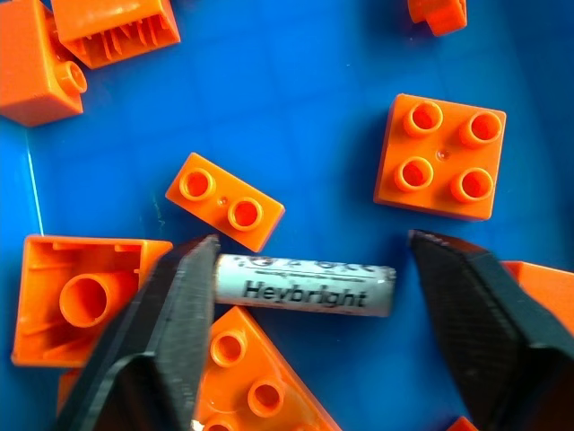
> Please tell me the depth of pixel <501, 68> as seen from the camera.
101 millimeters, roughly.
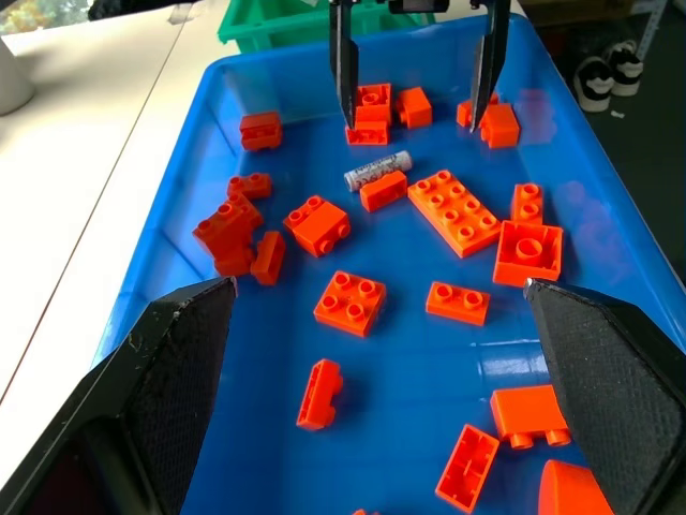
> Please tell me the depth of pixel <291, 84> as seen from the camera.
323 millimeters, roughly.
